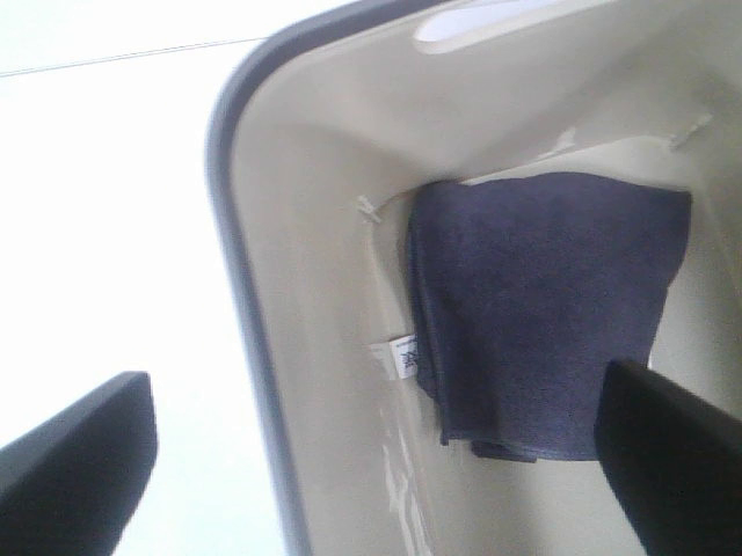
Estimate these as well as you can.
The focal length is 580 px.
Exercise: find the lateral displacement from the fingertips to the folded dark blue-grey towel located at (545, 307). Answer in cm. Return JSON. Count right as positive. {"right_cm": 10.4}
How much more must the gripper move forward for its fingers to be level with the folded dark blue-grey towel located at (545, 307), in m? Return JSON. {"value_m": 0.199}
